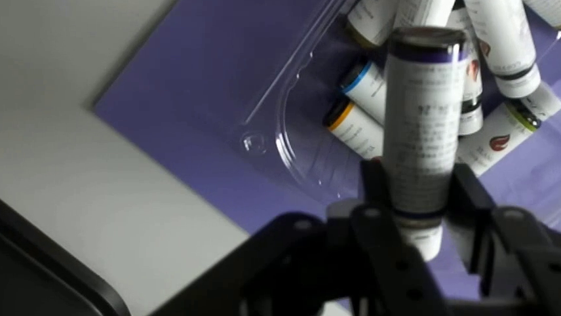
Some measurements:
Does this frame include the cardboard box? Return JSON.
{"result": false}
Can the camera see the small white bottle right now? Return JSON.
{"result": true}
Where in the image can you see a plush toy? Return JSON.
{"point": null}
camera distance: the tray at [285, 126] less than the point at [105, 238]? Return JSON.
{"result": true}
